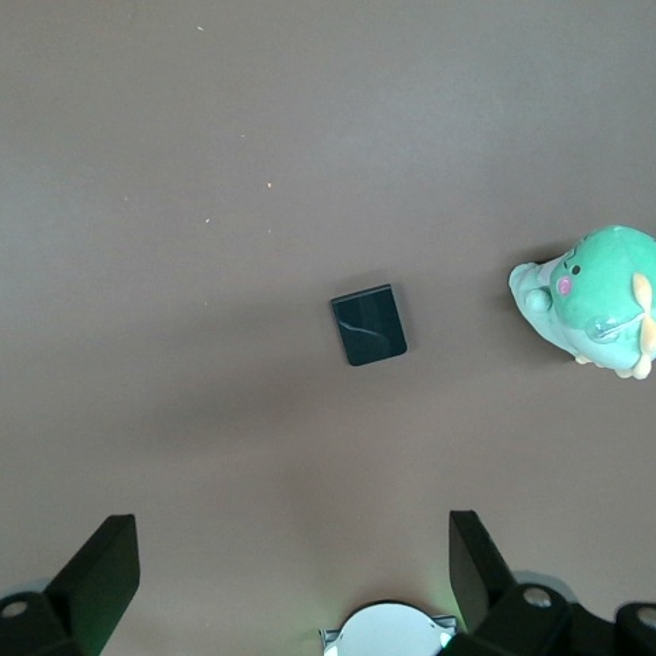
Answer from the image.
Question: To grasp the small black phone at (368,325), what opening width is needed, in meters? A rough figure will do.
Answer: 0.07 metres.

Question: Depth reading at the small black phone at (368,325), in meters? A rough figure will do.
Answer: 0.62 metres.

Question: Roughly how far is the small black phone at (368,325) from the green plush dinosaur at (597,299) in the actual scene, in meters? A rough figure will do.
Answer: 0.25 metres.

